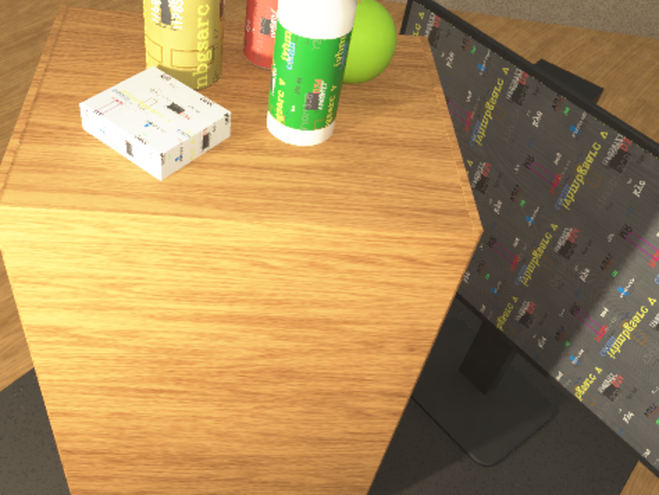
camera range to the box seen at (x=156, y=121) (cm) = 54.0
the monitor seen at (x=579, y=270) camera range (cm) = 82.5
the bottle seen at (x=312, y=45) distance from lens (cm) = 52.1
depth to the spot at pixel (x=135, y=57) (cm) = 63.9
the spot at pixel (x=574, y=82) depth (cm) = 242.8
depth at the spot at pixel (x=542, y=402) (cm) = 106.8
